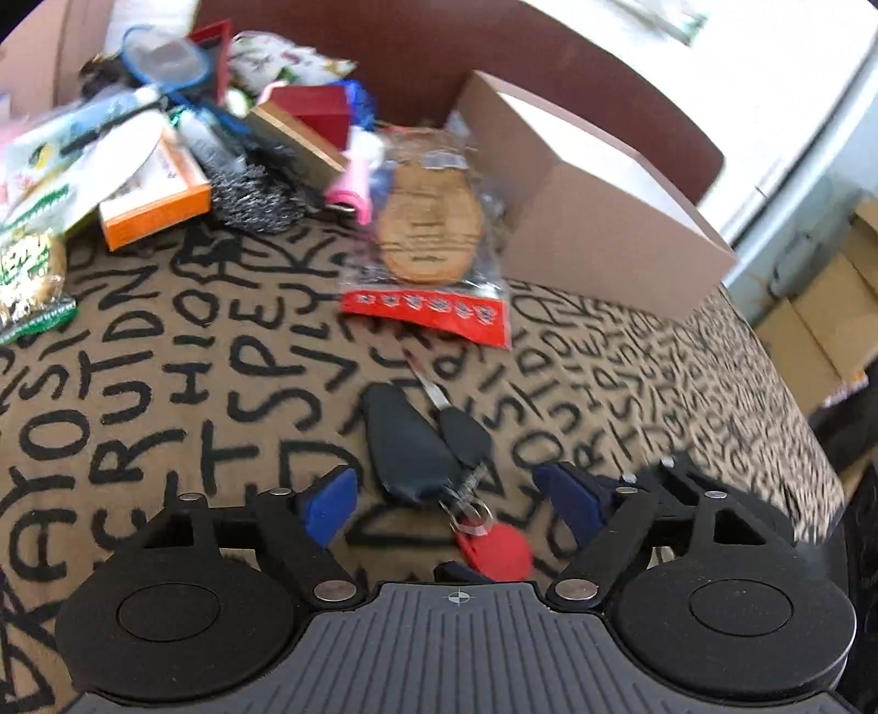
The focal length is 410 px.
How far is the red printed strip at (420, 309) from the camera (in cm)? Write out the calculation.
Physical span ≈ 10.3 cm
Edges: (342, 295), (509, 325)
Apparent span = √((509 - 342)² + (325 - 295)²) = 170 px
Distance = focal length × physical span / apparent span = 410 × 10.3 / 170 = 24.8 cm
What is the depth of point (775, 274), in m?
0.953
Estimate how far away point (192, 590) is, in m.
0.052
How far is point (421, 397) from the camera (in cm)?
21.5
